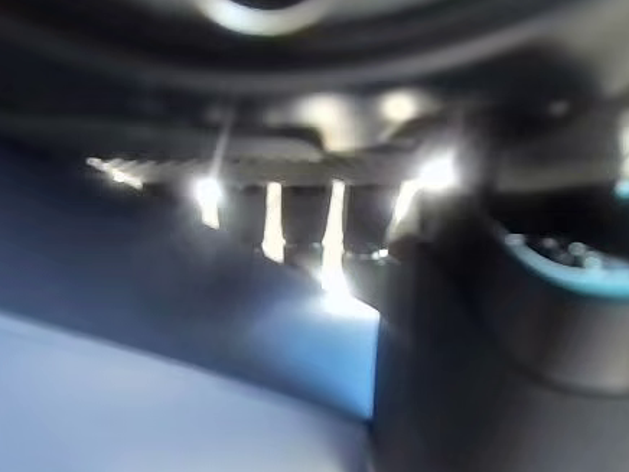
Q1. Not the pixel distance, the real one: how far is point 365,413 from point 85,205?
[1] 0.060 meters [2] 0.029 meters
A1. 1

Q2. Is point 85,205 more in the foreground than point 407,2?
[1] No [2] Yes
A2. 1

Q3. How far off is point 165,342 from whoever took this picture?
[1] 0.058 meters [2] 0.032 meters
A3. 1

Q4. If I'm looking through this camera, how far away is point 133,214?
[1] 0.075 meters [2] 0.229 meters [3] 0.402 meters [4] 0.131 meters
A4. 1

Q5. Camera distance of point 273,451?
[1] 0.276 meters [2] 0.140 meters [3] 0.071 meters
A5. 3

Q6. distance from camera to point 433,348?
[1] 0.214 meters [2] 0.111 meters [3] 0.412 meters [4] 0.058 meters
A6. 4

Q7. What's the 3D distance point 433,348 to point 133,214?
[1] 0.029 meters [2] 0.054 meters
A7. 2

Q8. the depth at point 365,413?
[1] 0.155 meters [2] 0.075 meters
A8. 2

